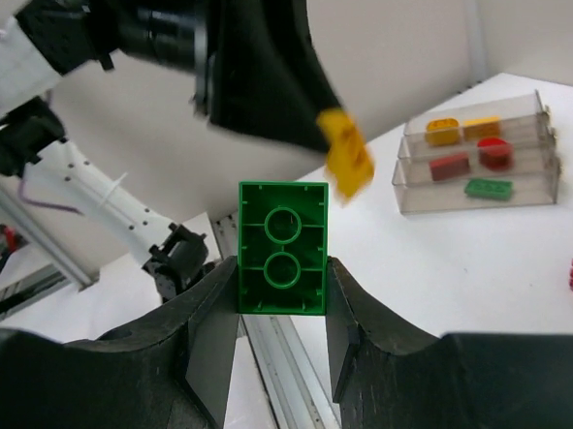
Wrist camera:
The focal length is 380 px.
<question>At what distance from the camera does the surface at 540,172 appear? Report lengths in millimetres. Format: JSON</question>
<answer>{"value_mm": 578}</answer>
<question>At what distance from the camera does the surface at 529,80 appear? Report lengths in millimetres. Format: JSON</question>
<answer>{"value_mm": 808}</answer>
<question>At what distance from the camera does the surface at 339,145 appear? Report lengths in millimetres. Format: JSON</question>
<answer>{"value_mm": 249}</answer>
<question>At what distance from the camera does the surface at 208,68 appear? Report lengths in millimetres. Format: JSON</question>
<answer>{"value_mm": 255}</answer>
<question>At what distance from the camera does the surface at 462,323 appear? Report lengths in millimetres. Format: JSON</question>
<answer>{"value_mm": 443}</answer>
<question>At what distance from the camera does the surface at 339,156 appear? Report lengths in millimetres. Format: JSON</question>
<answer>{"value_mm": 250}</answer>
